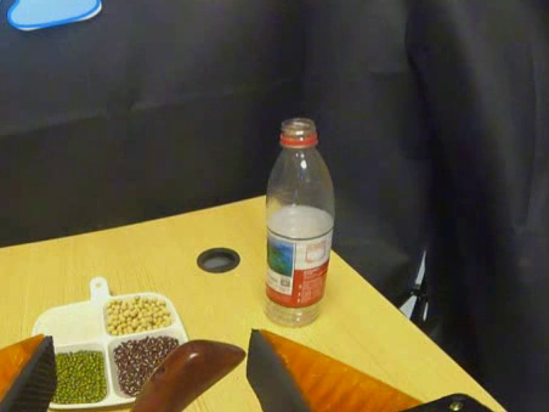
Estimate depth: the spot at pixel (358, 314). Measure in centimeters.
40.2 centimetres
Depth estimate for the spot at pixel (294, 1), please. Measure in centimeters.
59.4 centimetres
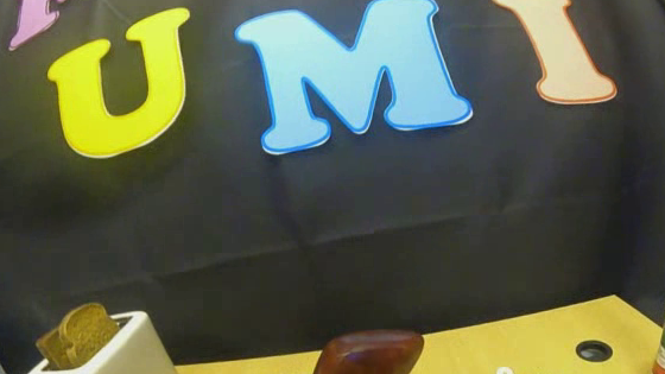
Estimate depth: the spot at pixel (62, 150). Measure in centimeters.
62.3 centimetres
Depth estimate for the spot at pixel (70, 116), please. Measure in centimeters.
62.1 centimetres
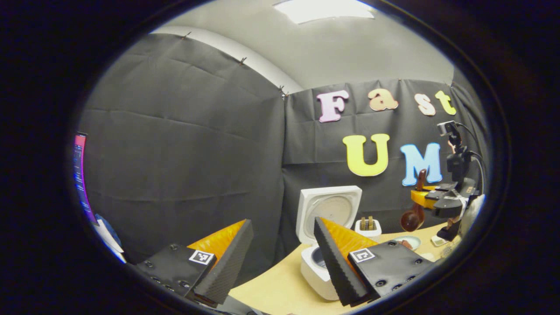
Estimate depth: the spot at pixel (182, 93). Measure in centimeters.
50.9 centimetres
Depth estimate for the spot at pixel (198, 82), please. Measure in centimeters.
58.2 centimetres
